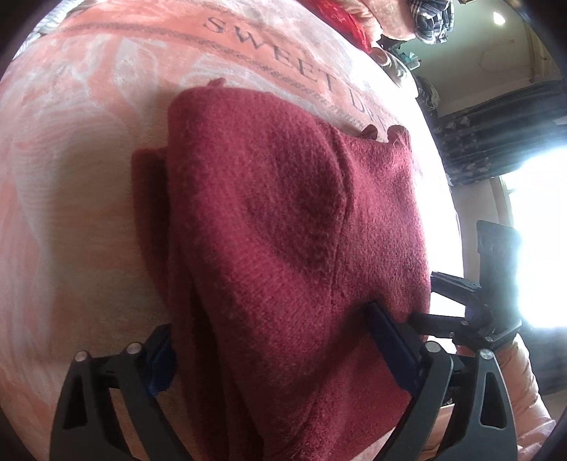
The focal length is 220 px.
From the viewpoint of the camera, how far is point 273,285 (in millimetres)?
77

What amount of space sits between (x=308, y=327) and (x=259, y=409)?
1.49 inches

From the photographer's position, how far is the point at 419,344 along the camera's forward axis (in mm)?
70

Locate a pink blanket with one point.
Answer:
(71, 141)

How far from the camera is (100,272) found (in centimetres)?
7.8

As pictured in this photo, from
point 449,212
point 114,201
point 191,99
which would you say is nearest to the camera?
point 191,99

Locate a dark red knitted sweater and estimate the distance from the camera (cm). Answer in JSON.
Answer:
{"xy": [283, 212], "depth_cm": 8.5}

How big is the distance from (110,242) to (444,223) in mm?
626

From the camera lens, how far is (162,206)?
9.7cm

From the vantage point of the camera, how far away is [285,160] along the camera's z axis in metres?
0.088

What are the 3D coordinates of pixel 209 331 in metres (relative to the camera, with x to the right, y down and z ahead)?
(-0.028, 0.034, 0.075)

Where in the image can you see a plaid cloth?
(432, 14)

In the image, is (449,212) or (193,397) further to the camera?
(449,212)

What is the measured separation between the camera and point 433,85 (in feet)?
4.774

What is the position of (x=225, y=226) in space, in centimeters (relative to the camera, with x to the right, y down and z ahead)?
(-1.8, -0.5, 6.8)

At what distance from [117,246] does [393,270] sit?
0.160m

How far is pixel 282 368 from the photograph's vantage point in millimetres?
66

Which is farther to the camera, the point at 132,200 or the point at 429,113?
the point at 429,113

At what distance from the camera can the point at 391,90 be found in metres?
0.433

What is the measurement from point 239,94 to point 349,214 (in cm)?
7.5
